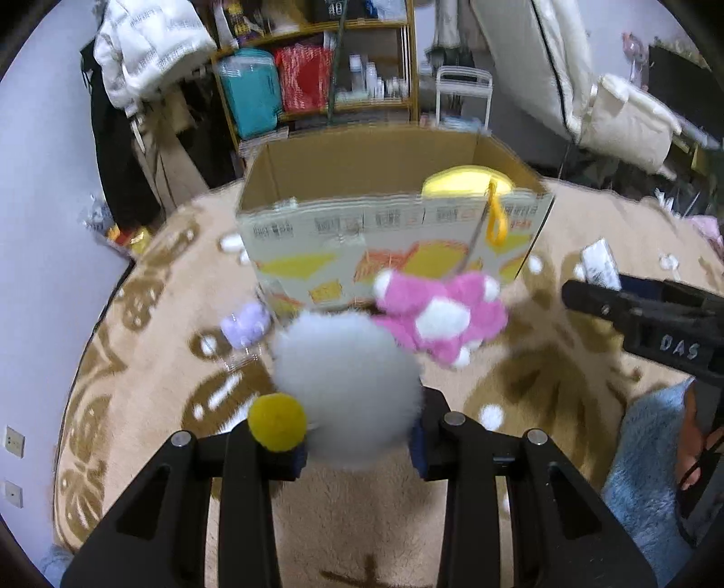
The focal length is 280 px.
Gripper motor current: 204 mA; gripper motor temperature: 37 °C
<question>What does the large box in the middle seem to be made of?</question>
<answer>It seems to be made of cardboard.</answer>
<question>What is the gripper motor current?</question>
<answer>The gripper motor current is 204 mA.</answer>
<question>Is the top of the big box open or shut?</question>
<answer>The top of the box is open.</answer>
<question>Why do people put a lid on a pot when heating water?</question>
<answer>A lid keeps the heat in, so the water boils sooner.</answer>
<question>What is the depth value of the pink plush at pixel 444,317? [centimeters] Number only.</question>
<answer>18.7</answer>
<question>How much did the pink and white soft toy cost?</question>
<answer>Can't tell from the photo.</answer>
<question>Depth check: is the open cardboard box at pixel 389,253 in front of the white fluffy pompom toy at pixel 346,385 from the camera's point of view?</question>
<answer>No.</answer>
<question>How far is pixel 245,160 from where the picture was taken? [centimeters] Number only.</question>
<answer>91.0</answer>
